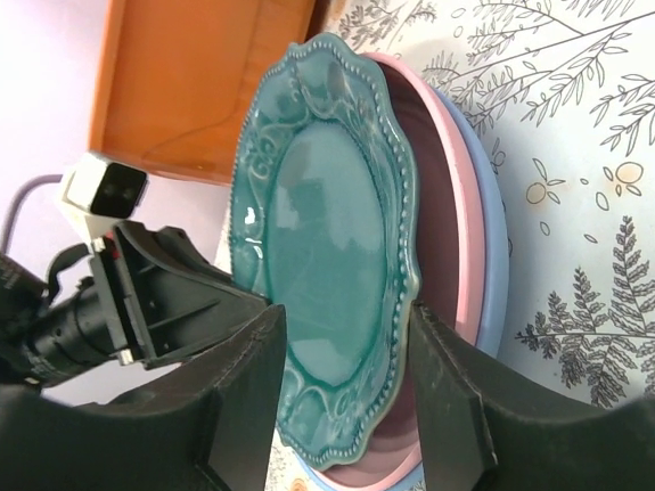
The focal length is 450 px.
How much reach is still needed along the approach axis to get level with the teal plate @ column 325, row 193?
(a) 18.1 centimetres
(b) 5.4 centimetres
(c) 9.9 centimetres
c
Is the teal plate @ column 325, row 193 to the gripper's left or to its right?
(a) right
(b) left
b
How far away is the pink plate @ column 378, row 474 from the hand's fingertips?
(a) 10.2 centimetres
(b) 6.5 centimetres
(c) 4.2 centimetres
b
